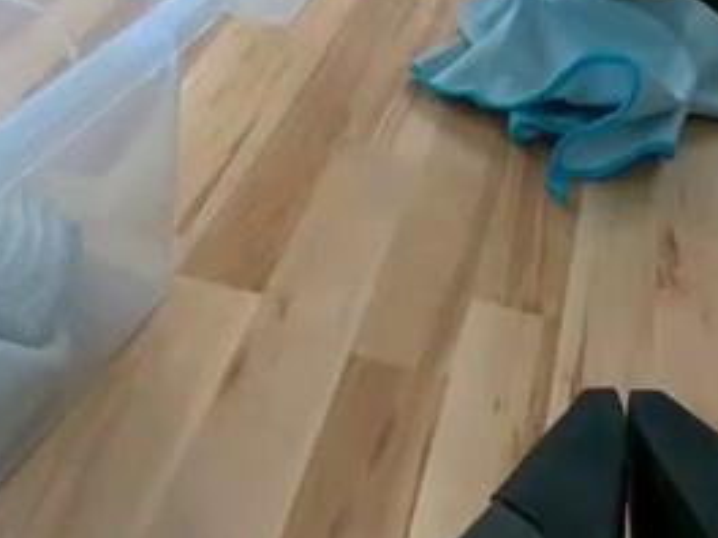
**Figure out the depth difference between the surface at <221, 107> and the closer surface at <700, 330>
Give it in cm.**
8.1 centimeters

**Compared with the surface at <398, 368>, is the surface at <420, 180> closer to the camera? (Y/N)**
N

**distance camera the surface at <382, 232>
Give it in cm.**
43.7 centimeters

**is the surface at <344, 167> closer than 92 centimeters to the camera
(Y/N)**
Y

**Looking at this photo, what's the depth of the surface at <515, 47>? Give it in cm.**
50.0 centimeters

